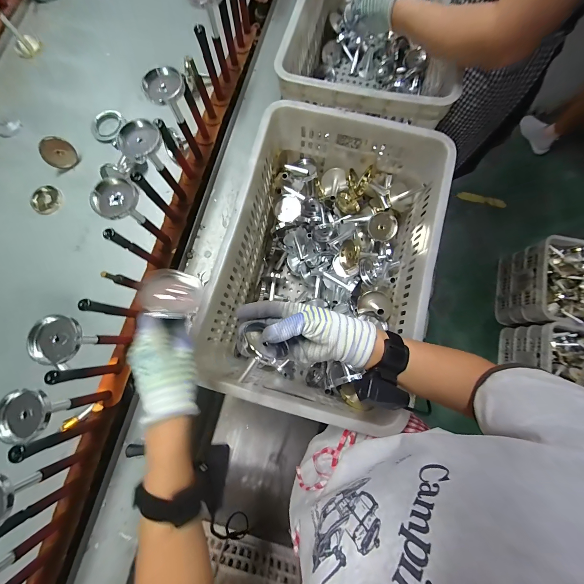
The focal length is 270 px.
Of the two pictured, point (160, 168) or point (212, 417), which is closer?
point (160, 168)

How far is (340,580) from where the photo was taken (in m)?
0.214

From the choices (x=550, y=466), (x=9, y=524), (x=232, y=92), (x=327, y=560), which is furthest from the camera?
(x=232, y=92)

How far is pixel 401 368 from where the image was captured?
352 millimetres

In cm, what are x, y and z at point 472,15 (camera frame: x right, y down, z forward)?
(27.1, -41.5, 40.6)

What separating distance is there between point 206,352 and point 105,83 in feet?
2.362

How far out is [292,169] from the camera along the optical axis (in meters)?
0.599

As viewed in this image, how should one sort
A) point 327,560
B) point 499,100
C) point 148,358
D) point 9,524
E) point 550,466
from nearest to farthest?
point 550,466 → point 327,560 → point 148,358 → point 9,524 → point 499,100

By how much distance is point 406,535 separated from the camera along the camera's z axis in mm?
207

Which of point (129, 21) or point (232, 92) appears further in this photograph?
point (129, 21)

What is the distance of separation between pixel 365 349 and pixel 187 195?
468mm

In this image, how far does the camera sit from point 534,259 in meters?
0.972

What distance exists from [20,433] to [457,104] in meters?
0.954

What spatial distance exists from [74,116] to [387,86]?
0.804m

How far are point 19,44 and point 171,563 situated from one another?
1136 mm

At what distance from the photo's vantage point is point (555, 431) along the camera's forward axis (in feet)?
0.697

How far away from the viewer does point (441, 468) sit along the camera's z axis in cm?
23.7

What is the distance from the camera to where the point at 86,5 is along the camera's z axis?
0.707 metres

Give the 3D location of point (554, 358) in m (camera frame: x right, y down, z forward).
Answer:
(0.888, 0.227, 0.917)

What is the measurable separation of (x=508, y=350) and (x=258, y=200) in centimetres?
119.4

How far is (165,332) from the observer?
1.034ft

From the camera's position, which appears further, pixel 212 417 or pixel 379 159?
pixel 212 417

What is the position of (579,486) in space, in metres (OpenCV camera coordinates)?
(0.181, 0.122, 0.171)
